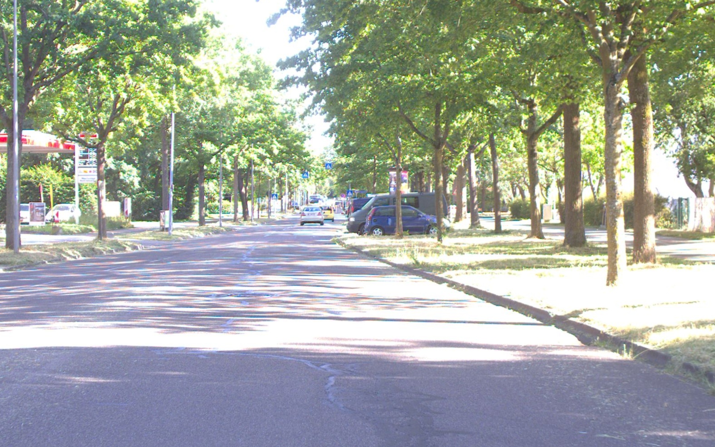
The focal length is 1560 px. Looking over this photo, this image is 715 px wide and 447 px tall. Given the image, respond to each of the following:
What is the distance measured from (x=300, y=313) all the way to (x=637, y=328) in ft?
17.6

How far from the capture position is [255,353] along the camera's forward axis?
1574cm

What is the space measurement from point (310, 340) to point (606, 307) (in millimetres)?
5175

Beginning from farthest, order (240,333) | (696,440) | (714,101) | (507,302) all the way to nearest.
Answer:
1. (714,101)
2. (507,302)
3. (240,333)
4. (696,440)

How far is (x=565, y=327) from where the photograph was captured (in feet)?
65.5

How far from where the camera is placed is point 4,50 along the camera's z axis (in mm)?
47148

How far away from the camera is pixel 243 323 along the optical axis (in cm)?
1939

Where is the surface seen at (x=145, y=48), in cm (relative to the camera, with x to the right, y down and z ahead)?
(-660, -540, 4828)

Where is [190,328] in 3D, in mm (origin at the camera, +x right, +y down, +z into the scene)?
(-2001, 1245, 18633)

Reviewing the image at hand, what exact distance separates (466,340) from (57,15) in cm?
3294

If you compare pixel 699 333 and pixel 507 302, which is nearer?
pixel 699 333

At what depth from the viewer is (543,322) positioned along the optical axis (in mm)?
20680

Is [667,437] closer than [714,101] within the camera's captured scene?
Yes

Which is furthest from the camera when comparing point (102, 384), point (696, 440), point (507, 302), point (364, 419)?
point (507, 302)

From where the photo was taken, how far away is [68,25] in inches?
1823

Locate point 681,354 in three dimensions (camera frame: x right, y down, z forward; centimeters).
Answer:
(322, 129, 1553)

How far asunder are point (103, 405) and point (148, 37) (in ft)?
130

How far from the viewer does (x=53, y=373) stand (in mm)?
13429

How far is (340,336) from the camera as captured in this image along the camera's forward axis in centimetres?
1780

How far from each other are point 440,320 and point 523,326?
52.3 inches

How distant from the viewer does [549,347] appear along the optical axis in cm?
1711

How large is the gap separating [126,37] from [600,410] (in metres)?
36.8

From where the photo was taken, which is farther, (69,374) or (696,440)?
(69,374)
